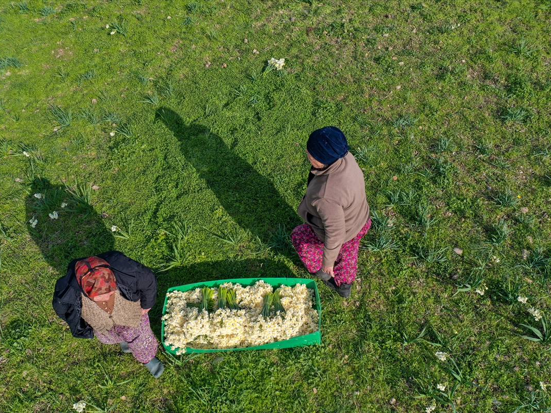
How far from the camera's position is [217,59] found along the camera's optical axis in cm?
648

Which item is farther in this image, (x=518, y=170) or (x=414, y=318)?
(x=518, y=170)

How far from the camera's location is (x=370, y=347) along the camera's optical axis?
361 cm

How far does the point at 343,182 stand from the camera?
113 inches

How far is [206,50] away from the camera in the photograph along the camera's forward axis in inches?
261

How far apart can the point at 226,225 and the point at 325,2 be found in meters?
5.29

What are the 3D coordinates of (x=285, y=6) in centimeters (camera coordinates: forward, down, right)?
(719, -397, 20)

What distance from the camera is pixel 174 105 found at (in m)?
5.80

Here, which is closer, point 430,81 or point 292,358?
point 292,358

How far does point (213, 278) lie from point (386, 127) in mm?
3275

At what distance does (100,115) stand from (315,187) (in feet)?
14.2

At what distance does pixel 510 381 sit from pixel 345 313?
5.33ft

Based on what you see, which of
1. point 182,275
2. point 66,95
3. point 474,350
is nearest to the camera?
point 474,350

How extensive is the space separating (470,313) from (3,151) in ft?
21.3

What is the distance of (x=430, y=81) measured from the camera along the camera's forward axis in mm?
5774

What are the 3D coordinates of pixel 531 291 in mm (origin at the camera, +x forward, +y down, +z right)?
(3763, 907, 2730)

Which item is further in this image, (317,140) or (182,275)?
(182,275)

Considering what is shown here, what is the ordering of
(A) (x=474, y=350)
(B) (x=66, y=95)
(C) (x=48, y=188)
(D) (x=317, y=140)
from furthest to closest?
(B) (x=66, y=95) → (C) (x=48, y=188) → (A) (x=474, y=350) → (D) (x=317, y=140)

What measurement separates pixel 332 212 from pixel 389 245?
159cm

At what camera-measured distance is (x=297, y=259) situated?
4290 millimetres

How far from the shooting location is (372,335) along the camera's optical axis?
3678 mm

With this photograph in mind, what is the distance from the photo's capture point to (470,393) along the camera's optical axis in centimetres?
329

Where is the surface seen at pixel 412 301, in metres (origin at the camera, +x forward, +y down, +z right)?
(3.86, 1.03, 1.49)
